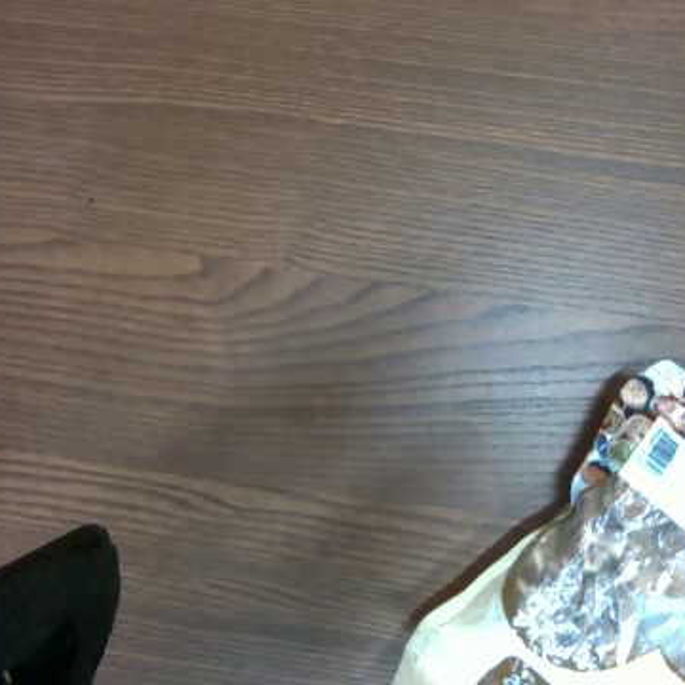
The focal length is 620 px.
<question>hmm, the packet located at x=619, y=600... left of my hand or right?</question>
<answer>right</answer>
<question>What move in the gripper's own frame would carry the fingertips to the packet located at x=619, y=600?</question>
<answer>0.093 m right, 0.179 m down, 0.151 m forward</answer>
